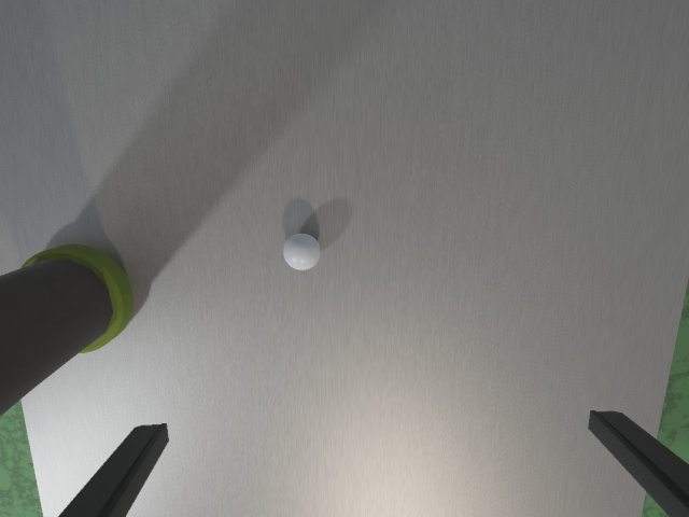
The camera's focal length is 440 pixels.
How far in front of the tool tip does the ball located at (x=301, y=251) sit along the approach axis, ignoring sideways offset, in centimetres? 22.4 centimetres
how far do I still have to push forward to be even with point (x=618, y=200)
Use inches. 9.4 inches
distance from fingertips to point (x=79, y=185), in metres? 0.341 metres
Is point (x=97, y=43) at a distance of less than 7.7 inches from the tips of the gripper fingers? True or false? False
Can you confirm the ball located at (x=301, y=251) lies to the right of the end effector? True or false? False
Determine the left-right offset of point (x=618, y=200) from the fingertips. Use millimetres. Right: 210 millimetres
